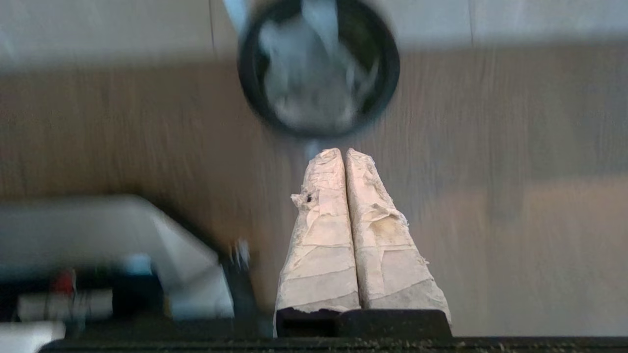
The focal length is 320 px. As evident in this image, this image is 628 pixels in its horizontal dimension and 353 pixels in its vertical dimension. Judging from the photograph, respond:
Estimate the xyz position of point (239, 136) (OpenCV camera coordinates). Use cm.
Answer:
(-17.5, -9.5, 73.9)

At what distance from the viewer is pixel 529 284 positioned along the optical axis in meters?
0.811

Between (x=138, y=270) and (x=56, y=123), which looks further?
(x=56, y=123)

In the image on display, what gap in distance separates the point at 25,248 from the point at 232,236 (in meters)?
0.364

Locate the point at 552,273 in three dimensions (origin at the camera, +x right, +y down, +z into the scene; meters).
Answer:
(0.616, 0.249, 0.815)

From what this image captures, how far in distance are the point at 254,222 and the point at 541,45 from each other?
2.775 ft

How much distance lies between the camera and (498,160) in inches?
31.29

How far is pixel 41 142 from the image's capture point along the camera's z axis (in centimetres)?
70.8

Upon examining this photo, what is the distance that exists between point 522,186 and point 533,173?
43 mm

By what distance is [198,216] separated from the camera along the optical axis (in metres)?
0.733

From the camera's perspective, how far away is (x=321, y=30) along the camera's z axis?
457mm

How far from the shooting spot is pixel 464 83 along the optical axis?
2.570 feet

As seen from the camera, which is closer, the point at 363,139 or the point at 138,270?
the point at 138,270

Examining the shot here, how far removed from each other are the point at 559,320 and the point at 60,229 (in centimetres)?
112.2

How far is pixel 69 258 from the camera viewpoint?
18.55 inches

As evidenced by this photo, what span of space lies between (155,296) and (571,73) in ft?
3.497

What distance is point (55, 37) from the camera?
711 millimetres

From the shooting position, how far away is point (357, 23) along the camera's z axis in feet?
1.453

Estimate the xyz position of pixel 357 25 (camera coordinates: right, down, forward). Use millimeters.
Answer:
(60, -214, 444)

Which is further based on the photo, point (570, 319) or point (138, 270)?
point (570, 319)

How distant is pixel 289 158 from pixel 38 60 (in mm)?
602
